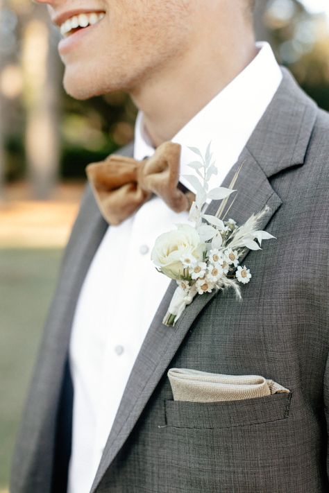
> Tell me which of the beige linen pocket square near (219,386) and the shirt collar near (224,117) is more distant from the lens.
That would be the shirt collar.
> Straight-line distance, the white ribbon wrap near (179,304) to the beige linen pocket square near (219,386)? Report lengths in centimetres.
Just about 7.5 centimetres.
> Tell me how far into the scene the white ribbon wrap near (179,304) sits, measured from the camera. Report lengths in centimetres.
About 68.3 centimetres.
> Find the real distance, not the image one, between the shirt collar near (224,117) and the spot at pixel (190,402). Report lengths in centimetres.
About 25.5 centimetres, straight-line.
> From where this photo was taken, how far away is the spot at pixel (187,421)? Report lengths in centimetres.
I'd estimate 67.1 centimetres.
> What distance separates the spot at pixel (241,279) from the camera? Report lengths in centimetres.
Looks like 65.6 centimetres.
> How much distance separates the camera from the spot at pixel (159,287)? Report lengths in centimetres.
Roughly 75.4 centimetres from the viewpoint.
